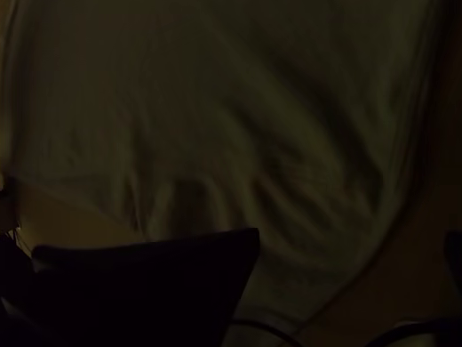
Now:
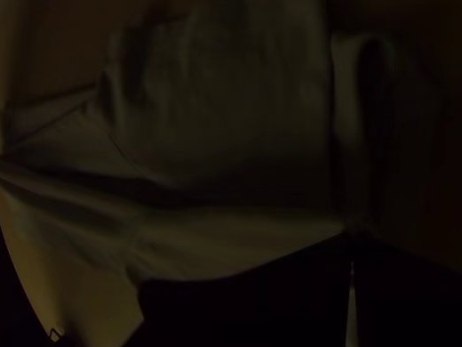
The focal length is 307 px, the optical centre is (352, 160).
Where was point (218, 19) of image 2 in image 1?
out of view
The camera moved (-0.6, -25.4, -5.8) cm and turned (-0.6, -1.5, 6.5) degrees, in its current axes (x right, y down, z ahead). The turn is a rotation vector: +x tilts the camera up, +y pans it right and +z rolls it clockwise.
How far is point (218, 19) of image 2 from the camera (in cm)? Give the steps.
Match in image 1: out of view, so can't triangulate
Estimated depth ≈ 16.4 cm
